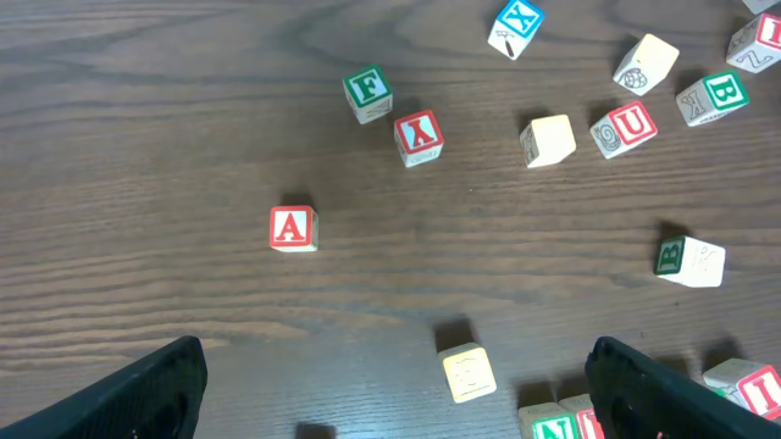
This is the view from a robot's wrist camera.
Looking at the red-lettered cube at x=294, y=227, how wide is it, in millimetres? Answer: 34 millimetres.
